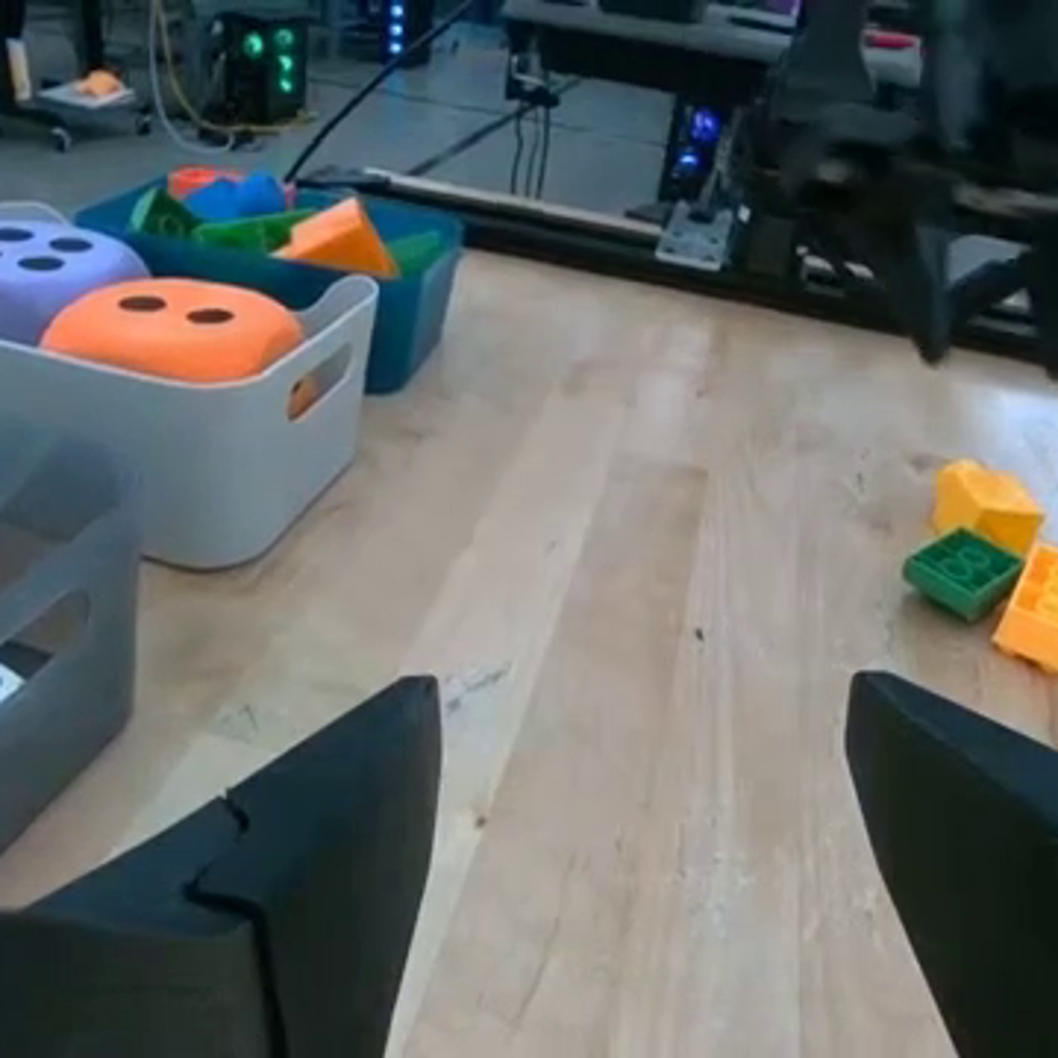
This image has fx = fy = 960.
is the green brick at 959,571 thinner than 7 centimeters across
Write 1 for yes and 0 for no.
1
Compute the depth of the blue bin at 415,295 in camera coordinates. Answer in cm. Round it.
49 centimeters
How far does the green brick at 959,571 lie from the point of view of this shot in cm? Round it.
41 centimeters
